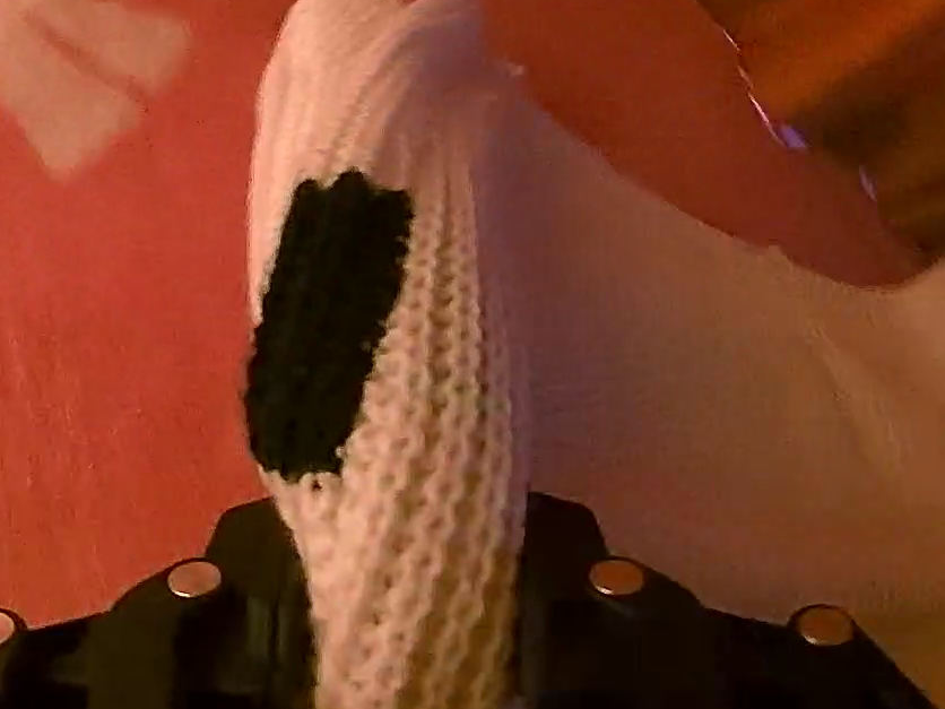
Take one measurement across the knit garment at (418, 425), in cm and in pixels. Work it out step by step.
Physical span ≈ 3.6 cm
Edges: (248, 416), (522, 432)
Span in the image = √((522 - 248)² + (432 - 416)²) = 274 px
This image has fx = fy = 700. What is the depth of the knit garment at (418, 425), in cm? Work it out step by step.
Distance from the camera = focal length × physical span / span in the image = 700 × 3.6 / 274 = 9.2 cm
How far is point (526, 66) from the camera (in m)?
0.327
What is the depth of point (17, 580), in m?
0.140
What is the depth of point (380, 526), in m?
0.079
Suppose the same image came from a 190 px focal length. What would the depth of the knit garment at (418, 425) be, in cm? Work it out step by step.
Distance from the camera = focal length × physical span / span in the image = 190 × 3.6 / 274 = 2.5 cm
